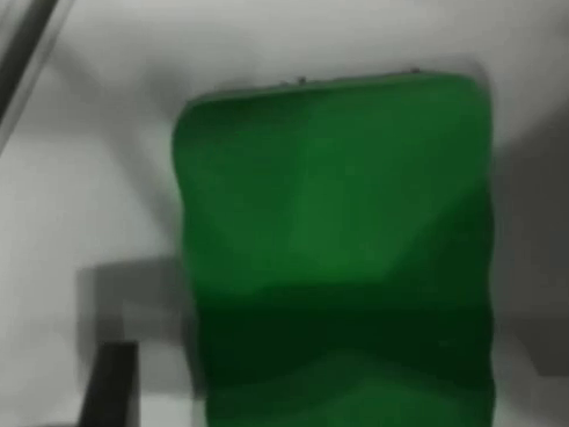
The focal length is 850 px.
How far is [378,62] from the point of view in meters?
0.170

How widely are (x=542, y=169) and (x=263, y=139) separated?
59mm

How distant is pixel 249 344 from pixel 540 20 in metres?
0.083

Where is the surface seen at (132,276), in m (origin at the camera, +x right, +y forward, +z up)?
(-0.032, 0.175, -0.013)

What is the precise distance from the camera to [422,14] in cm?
16.9

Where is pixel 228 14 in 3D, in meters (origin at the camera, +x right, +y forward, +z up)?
(-0.011, 0.167, 0.038)

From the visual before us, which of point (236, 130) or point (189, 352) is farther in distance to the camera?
point (189, 352)

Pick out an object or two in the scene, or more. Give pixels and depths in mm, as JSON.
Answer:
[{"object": "green eraser", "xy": [347, 209], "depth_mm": 160}]

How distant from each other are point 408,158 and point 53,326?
0.265 feet

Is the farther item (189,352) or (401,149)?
(189,352)

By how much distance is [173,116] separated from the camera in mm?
170

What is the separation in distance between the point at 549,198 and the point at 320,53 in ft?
0.179

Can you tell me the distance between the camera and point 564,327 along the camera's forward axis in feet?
0.596

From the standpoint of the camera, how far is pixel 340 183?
0.158m

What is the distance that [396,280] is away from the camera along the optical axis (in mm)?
162

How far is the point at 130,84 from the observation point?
0.168 m

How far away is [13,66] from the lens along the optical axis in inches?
6.61
